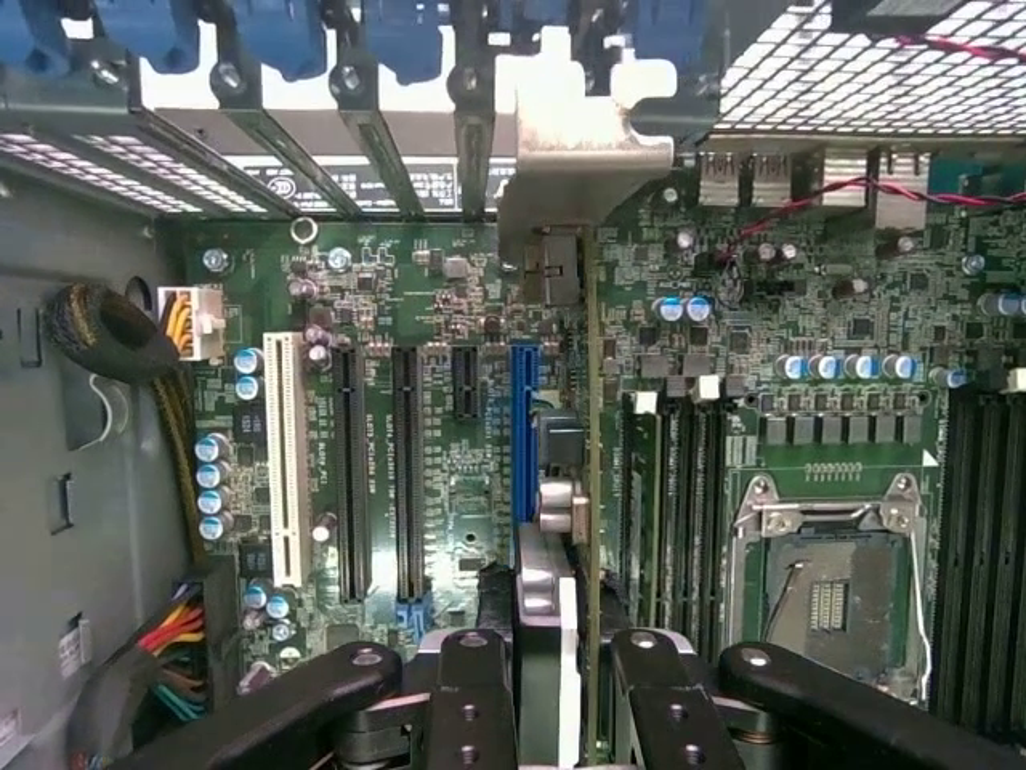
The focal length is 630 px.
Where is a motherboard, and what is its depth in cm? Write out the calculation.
Location: (786, 361)
Opposite edges: (196, 407), (944, 442)
Size in pixels = sqrt((944 - 196)**2 + (442 - 407)**2) = 749 px
Real size ~ 27.3 cm
Depth = focal length * real size / size in pixels = 630 * 27.3 / 749 = 23.0 cm
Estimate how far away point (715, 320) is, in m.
0.225
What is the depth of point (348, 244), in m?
0.216
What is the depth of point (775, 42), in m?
0.126
